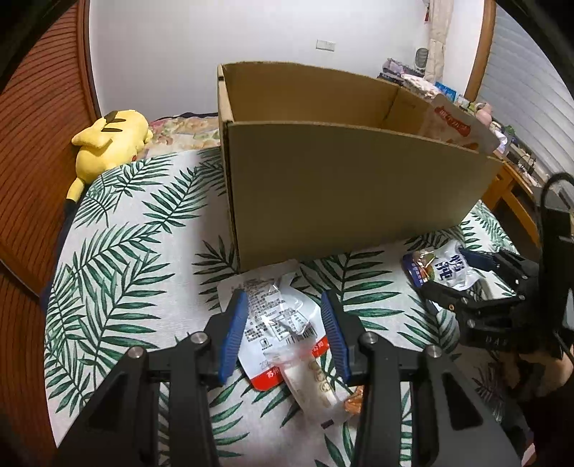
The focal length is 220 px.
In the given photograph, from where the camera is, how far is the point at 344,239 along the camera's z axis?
0.177m

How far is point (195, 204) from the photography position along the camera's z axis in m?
0.220

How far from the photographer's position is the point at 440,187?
0.151 metres

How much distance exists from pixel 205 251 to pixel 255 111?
0.717 feet

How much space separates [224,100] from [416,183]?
139 mm

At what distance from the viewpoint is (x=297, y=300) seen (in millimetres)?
149

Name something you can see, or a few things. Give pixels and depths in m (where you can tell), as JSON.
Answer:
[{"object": "wooden headboard", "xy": [40, 126]}, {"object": "white-and-red snack pouch", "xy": [276, 323], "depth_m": 0.136}]

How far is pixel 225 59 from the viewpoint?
125.8cm

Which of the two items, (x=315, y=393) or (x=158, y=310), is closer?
(x=315, y=393)

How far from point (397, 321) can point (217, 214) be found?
0.195 metres

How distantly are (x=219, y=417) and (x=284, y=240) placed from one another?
0.133 m

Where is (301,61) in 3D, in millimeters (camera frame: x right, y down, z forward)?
(135, -1494, 1416)

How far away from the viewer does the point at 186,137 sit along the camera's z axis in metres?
0.848

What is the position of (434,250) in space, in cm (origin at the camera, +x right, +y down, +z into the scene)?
(16.1, 1.3, 19.8)

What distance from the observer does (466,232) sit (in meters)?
0.244

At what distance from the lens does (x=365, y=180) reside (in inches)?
4.81

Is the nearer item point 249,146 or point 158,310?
point 249,146

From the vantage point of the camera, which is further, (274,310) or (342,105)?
(342,105)
